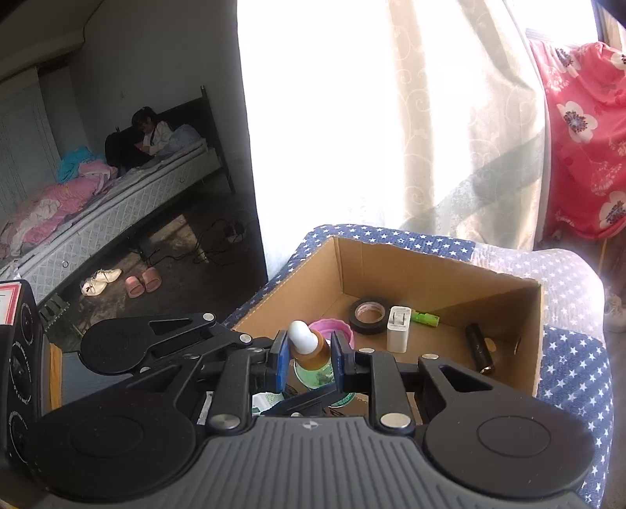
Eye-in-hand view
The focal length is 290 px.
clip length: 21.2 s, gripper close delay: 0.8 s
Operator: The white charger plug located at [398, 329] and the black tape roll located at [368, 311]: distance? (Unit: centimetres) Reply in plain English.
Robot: It's about 9.7 cm.
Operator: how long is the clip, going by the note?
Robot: 21.2 s
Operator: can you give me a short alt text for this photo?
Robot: A robot gripper holds a white-topped object over an open box of small items in a bedroom.
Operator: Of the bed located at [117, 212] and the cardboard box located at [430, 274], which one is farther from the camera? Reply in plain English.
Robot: The bed is the more distant one.
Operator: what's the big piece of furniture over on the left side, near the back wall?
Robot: It's a bed with a dark headboard and someone on it.
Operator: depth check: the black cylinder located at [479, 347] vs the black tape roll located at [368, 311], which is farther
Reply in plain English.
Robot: The black tape roll is further.
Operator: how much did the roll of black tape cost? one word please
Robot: unknown
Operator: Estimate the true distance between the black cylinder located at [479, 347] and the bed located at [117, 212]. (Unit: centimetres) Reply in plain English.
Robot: ~194.1 cm
